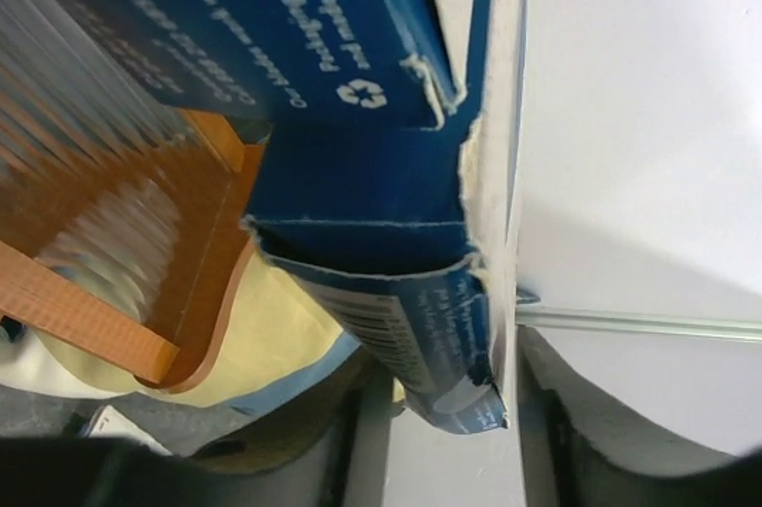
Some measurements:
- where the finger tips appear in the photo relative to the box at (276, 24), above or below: below
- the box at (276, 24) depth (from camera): 4.7cm
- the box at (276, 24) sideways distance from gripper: 1.4cm left
